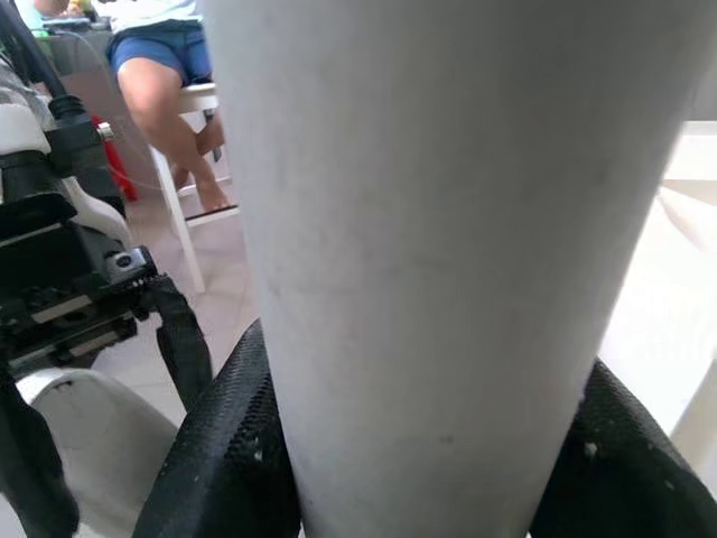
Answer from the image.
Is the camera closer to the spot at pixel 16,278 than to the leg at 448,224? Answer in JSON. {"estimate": false}
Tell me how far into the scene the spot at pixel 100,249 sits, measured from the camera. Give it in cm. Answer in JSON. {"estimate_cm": 16.8}
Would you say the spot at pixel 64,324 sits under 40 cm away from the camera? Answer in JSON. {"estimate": true}
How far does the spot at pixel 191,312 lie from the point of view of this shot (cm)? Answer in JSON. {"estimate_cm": 18.3}
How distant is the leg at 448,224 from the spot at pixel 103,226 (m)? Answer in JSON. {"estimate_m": 0.164}
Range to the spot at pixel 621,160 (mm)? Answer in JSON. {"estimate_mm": 45}
